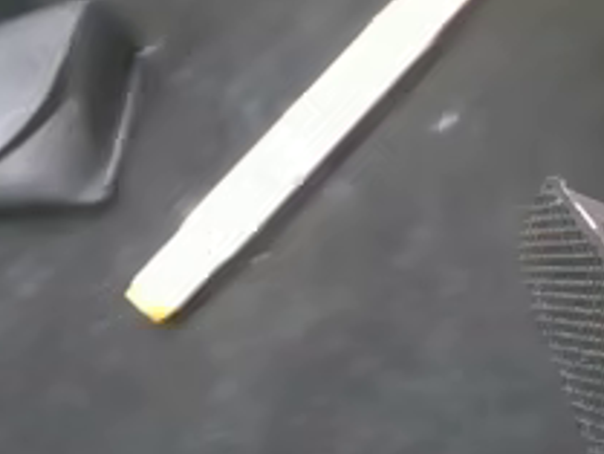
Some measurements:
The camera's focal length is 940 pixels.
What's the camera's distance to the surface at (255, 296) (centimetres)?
Around 28.9 centimetres.
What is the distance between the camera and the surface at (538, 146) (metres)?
Around 0.283 metres.
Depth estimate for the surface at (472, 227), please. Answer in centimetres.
Around 27.8 centimetres.
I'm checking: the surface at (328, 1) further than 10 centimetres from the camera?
Yes.
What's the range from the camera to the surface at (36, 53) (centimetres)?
Around 32.0 centimetres.
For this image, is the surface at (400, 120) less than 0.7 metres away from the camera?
Yes.
